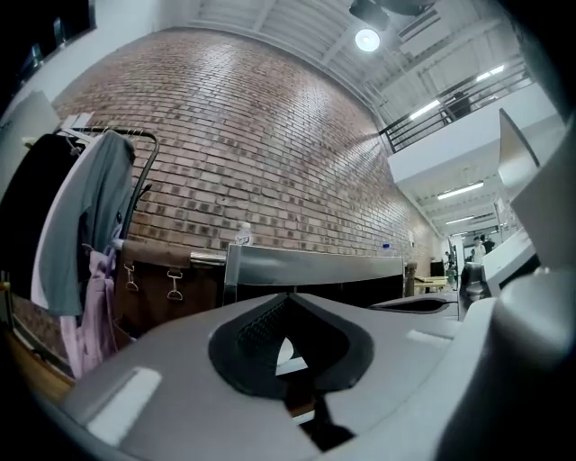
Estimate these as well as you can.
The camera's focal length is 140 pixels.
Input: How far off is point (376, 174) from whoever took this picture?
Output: Roughly 170.6cm.
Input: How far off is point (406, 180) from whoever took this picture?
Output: Roughly 192.1cm.
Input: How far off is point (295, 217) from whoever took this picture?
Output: Roughly 89.1cm.
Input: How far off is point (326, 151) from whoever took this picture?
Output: Roughly 121.4cm.
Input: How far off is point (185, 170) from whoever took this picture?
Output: Roughly 61.5cm.
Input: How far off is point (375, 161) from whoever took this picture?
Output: Roughly 181.9cm.
